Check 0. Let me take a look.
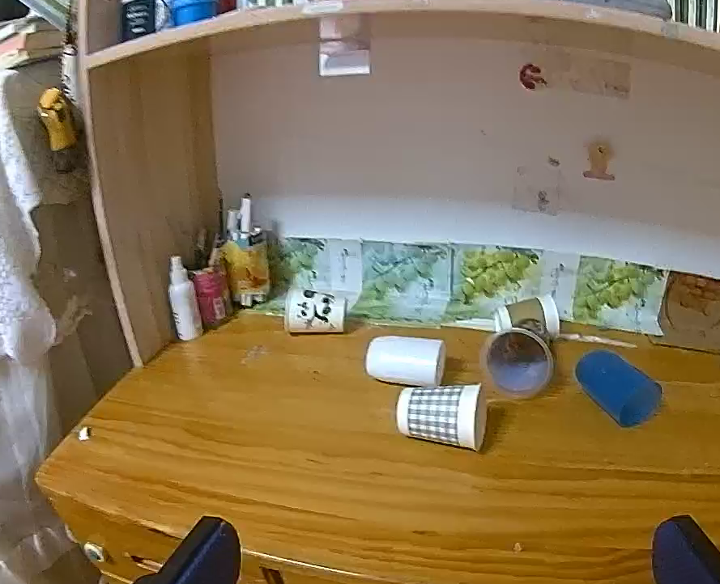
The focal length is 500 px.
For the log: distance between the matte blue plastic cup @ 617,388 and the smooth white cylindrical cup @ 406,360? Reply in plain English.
Just about 252 millimetres.
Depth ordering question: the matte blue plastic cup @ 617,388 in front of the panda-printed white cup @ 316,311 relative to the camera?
yes
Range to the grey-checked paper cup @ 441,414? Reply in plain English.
478 millimetres from the camera.
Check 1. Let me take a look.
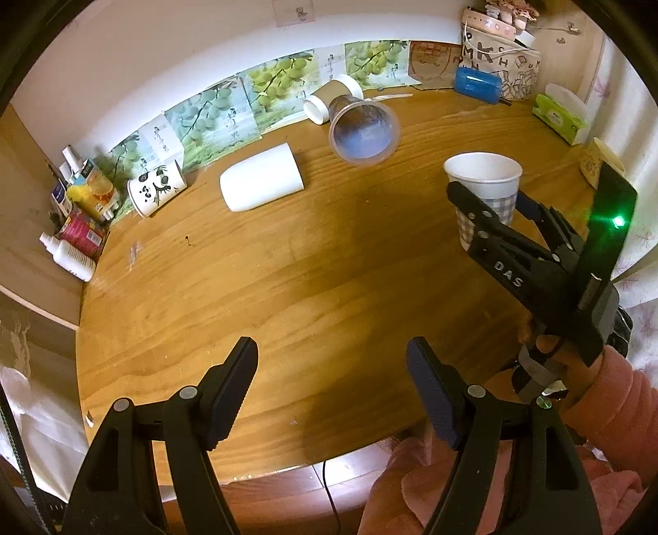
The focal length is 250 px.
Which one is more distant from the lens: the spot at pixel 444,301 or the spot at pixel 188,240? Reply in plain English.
The spot at pixel 188,240, it's more distant.
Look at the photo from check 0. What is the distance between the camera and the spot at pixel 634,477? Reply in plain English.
About 431 millimetres from the camera.
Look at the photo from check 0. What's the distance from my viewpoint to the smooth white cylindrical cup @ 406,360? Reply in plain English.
The smooth white cylindrical cup @ 406,360 sits about 585 millimetres away.
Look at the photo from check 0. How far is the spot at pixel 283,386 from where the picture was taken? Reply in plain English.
Approximately 626 millimetres.
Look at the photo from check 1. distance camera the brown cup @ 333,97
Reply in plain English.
Its depth is about 311 millimetres.
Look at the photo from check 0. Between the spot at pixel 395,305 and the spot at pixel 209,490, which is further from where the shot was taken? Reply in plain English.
The more distant is the spot at pixel 395,305.
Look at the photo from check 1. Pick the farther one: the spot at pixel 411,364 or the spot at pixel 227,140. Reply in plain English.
I think the spot at pixel 227,140.
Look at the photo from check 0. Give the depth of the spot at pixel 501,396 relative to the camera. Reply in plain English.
577 millimetres.
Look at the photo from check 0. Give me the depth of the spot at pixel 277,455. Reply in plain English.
I'd say 507 millimetres.
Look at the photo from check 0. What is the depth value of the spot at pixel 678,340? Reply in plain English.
Looks like 682 millimetres.
